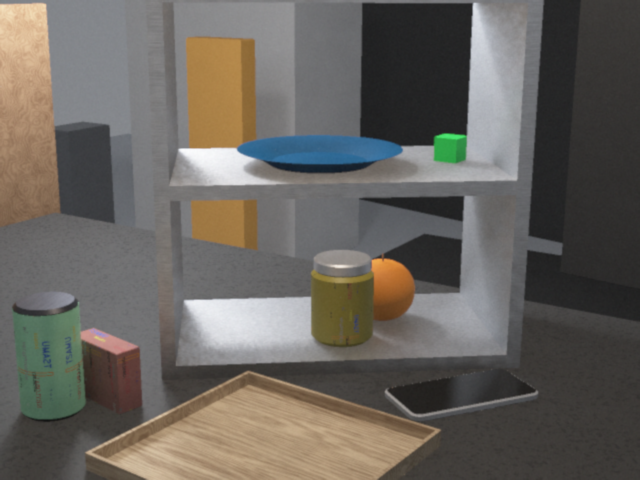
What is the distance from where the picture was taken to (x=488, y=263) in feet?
3.90

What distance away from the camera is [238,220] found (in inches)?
118.49

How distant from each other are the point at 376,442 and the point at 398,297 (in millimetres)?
288

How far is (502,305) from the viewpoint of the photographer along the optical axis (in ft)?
3.71

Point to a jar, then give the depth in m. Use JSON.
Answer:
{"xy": [342, 298], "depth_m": 1.117}

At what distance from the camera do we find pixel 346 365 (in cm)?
110.4

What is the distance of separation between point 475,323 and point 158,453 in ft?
1.57

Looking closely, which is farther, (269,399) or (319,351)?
(319,351)

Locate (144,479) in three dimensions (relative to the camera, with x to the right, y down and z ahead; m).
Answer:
(-0.155, 0.211, 0.841)

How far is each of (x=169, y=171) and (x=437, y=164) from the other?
327 mm

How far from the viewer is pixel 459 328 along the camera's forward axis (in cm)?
120.3

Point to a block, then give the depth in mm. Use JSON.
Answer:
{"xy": [450, 148], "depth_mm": 1157}

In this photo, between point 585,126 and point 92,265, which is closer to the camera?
point 585,126

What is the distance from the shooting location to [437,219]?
4.71m

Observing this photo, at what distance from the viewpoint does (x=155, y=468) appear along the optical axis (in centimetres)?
88.5

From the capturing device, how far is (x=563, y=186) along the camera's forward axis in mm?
4238

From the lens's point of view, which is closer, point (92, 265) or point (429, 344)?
point (429, 344)

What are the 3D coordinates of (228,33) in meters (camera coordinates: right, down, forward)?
(-0.359, -0.809, 3.734)

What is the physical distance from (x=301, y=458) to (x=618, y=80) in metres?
0.54
